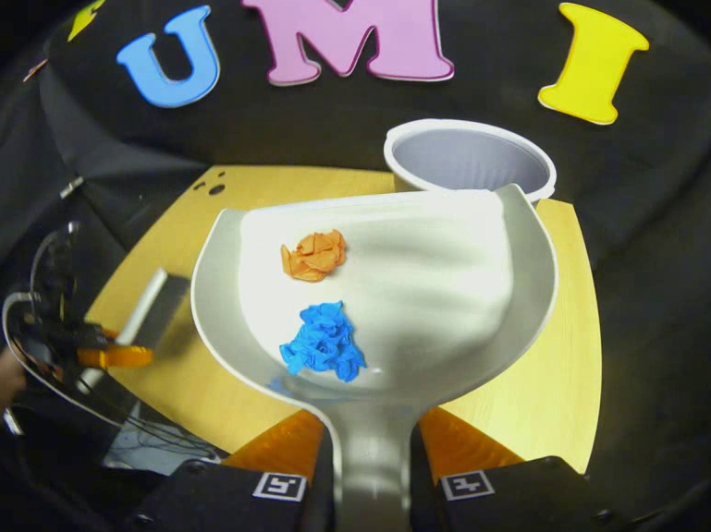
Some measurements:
1. Suppose the picture is drawn on a screen starting at its top row. Which shows up first, the blue scrap at <324, 341> or the smaller orange scrap at <312, 255>?
1) the smaller orange scrap
2) the blue scrap
1)
2. If paint floods the photo upward from the bottom, does the smaller orange scrap at <312, 255> stay clear of it longer than the blue scrap at <324, 341>?
1) no
2) yes
2)
3. As a shutter curtain closes across the frame starting from the left, which is hidden last, the smaller orange scrap at <312, 255> or the white plastic dustpan?
1) the smaller orange scrap
2) the white plastic dustpan
2)
4. To slide the white plastic dustpan horizontally in the image until it touches the smaller orange scrap at <312, 255>, which way does the white plastic dustpan move, right or left?
1) left
2) right
1)
